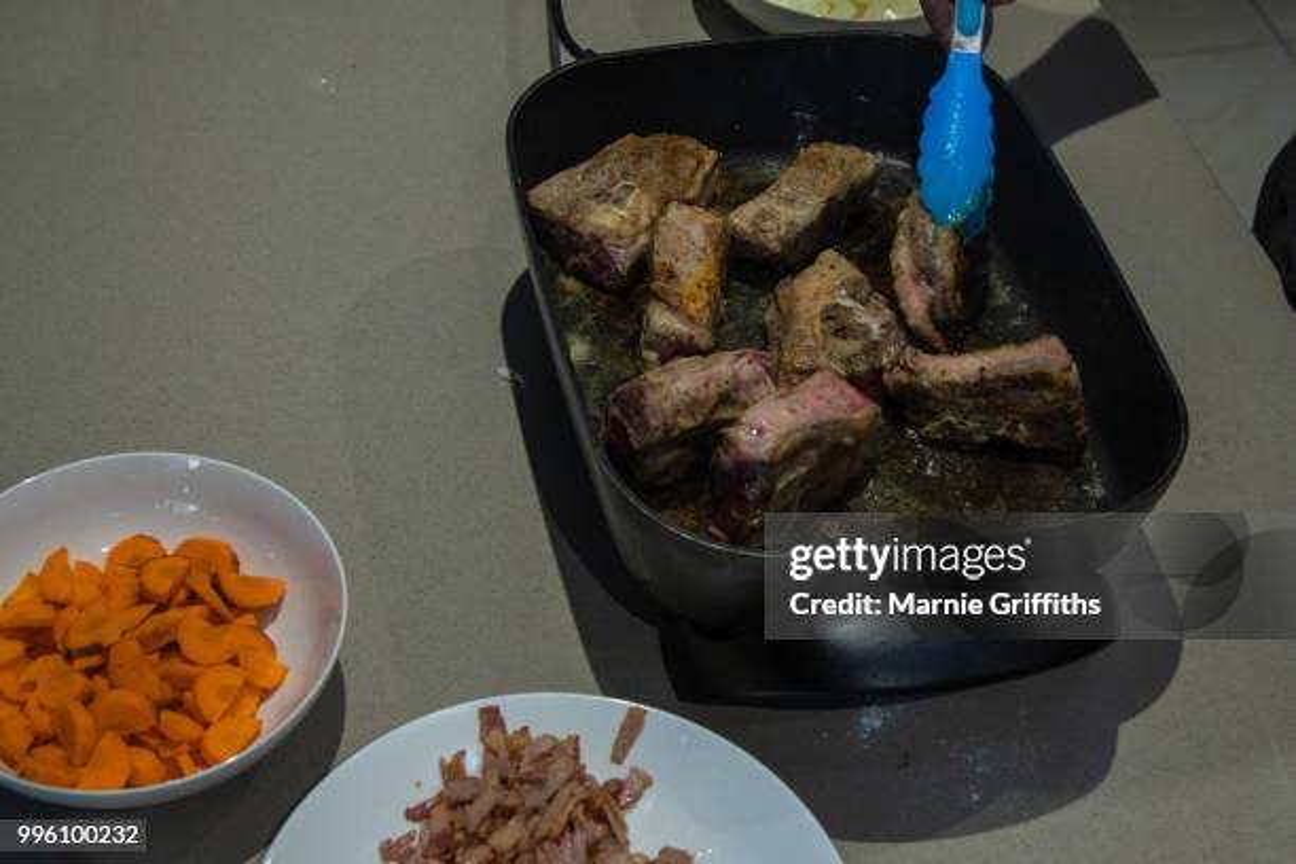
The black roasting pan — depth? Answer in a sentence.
I'd estimate 116 centimetres.
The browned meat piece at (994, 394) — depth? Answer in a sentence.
I'd estimate 99 centimetres.
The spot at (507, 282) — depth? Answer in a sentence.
I'd estimate 113 centimetres.
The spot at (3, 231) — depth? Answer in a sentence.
I'd estimate 114 centimetres.
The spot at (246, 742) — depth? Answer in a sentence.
I'd estimate 90 centimetres.
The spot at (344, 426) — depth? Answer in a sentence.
I'd estimate 106 centimetres.
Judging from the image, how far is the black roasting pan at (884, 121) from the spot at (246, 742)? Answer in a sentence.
That's roughly 52 centimetres.
